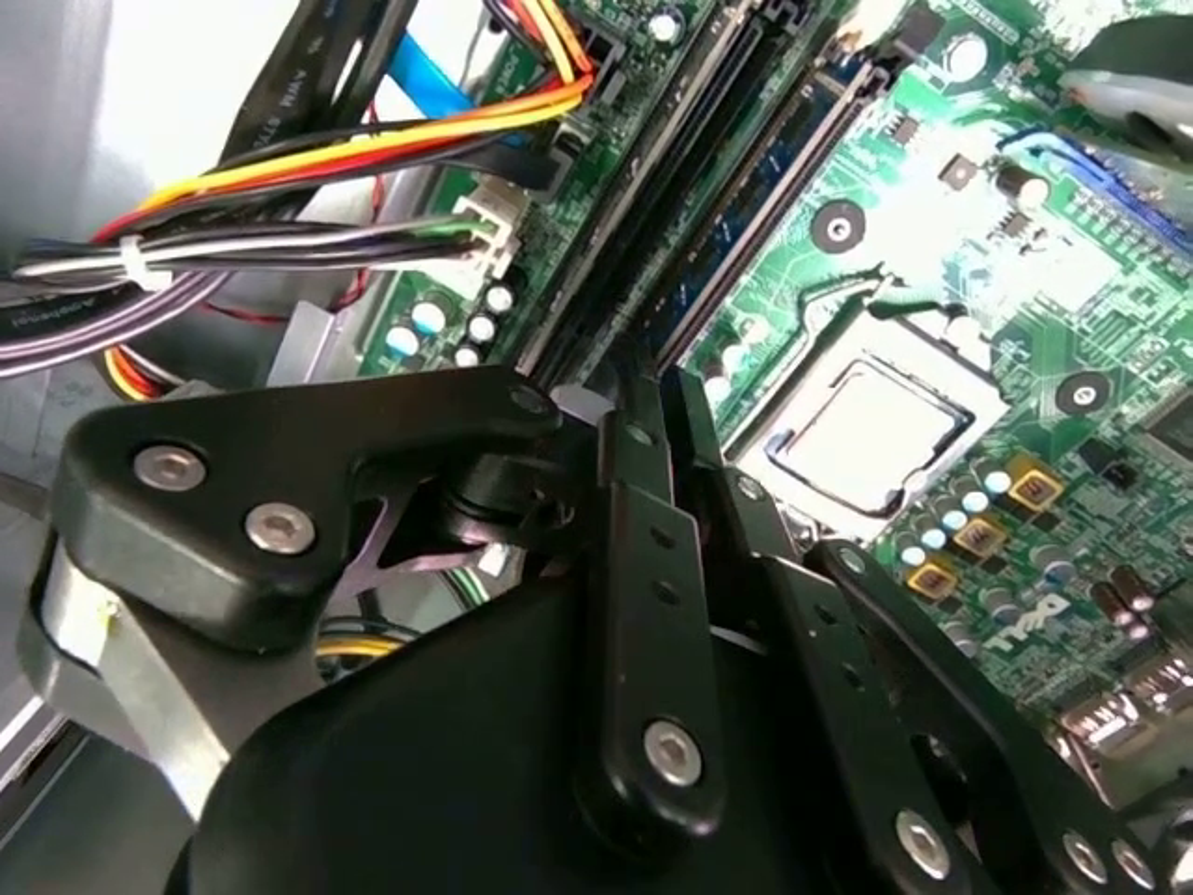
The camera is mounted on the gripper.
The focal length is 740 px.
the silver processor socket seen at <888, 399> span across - 6.2 cm
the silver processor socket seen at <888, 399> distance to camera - 17.8 cm
